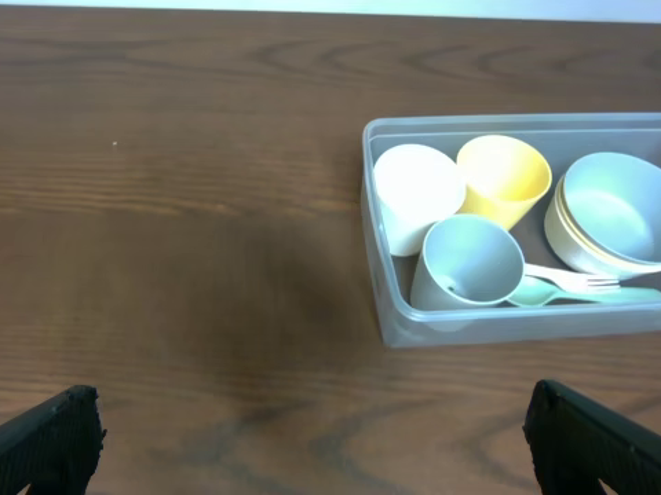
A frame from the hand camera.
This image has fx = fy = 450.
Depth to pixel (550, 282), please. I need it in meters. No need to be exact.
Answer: Approximately 0.42 meters
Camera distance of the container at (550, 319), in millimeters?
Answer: Approximately 326 millimeters
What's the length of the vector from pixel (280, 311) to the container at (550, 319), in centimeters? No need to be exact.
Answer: Approximately 21 centimeters
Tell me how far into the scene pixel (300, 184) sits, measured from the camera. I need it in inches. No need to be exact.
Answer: Approximately 18 inches
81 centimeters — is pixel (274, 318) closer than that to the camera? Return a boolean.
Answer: True
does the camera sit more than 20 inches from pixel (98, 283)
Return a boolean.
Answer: False
